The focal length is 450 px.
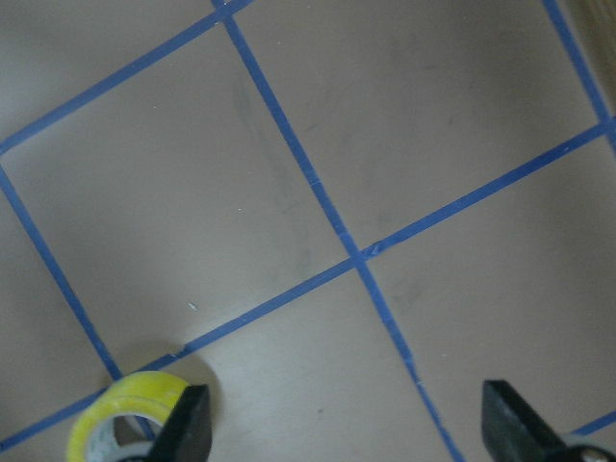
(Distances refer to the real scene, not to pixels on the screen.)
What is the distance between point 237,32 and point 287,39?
0.138 feet

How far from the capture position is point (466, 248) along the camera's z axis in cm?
38.9

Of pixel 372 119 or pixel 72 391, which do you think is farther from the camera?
pixel 72 391

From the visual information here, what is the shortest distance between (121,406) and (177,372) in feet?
0.194

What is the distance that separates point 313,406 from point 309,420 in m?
0.014

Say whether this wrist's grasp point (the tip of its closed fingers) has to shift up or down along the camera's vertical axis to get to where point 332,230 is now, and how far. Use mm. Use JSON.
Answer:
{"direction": "up", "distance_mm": 60}

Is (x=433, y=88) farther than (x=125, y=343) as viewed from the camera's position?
No

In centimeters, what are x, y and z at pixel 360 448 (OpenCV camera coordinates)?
(4.7, 20.0, 41.3)

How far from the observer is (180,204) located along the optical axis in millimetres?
389

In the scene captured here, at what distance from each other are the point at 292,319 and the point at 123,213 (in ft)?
0.575

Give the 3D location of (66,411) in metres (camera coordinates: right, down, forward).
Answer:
(-0.227, 0.168, 0.416)

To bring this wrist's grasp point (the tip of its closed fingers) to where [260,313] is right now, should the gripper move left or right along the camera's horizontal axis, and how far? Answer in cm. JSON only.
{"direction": "left", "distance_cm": 5.6}

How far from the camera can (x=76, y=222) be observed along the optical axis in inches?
15.51

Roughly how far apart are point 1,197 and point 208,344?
225mm

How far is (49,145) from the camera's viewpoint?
0.387 meters

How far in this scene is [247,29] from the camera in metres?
0.371

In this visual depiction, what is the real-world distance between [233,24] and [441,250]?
0.853 ft

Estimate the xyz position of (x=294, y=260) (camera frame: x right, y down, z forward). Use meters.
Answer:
(-0.013, 0.024, 0.393)

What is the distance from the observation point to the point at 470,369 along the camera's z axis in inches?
15.83

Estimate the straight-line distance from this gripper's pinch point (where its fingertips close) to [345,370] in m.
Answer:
0.254

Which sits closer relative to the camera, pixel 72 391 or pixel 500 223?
pixel 500 223

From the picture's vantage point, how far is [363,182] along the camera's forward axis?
384mm

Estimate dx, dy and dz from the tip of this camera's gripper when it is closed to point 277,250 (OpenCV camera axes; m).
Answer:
(-0.040, -0.042, 0.232)

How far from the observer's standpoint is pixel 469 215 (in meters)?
0.385

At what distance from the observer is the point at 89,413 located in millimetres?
362
